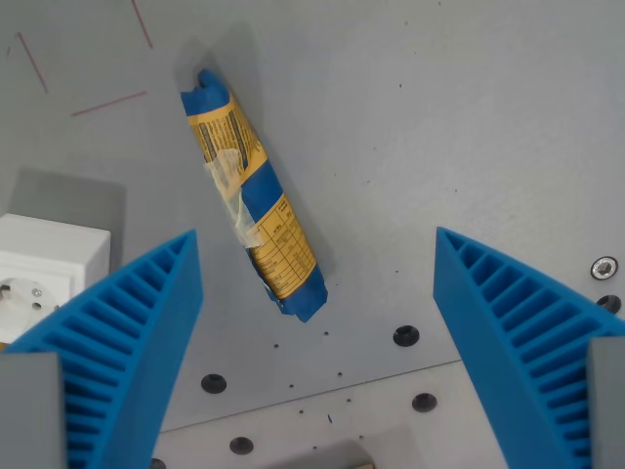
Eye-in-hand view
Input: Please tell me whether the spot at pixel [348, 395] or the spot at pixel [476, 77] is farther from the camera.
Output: The spot at pixel [348, 395].
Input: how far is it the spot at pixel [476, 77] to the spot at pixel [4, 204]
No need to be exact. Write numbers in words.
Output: Two hundred eighty-six millimetres.
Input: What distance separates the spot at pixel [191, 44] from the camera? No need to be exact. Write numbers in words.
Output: Three hundred twenty-one millimetres.
